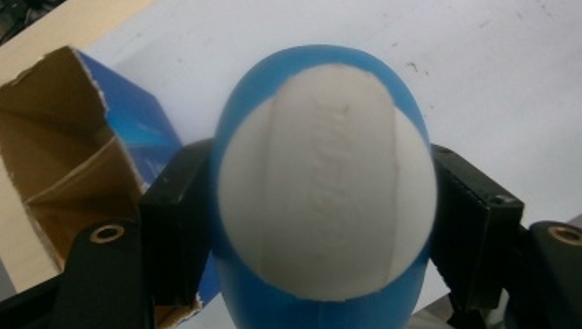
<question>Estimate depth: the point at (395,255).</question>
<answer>70 mm</answer>
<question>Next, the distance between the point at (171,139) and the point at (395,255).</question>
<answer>381 mm</answer>
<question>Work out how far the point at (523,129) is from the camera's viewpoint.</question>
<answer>415 mm</answer>
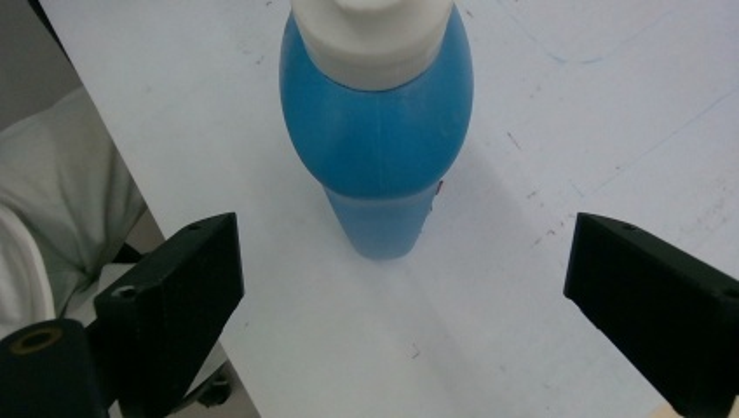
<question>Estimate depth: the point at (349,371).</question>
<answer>235 mm</answer>
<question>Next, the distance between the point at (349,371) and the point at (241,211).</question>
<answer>127 mm</answer>
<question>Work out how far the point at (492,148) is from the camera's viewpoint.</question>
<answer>262 mm</answer>
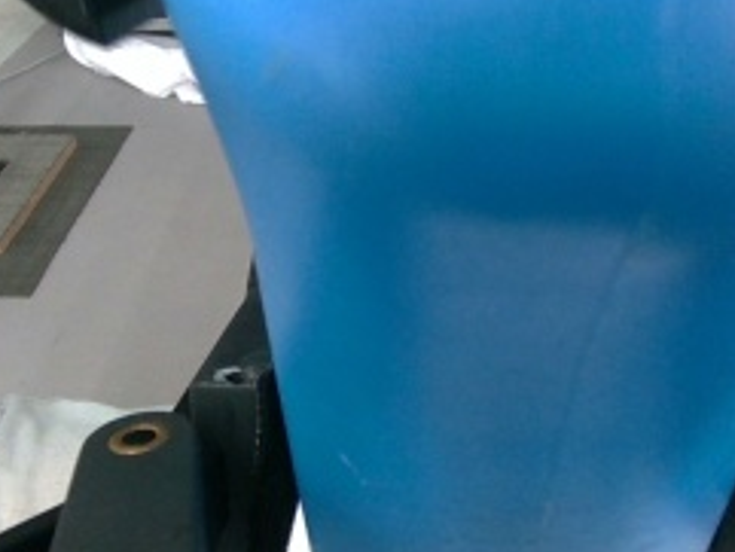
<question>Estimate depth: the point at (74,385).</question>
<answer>1170 mm</answer>
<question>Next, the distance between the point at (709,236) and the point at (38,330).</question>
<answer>1388 mm</answer>
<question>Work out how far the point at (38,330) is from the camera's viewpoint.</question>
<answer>1271 mm</answer>
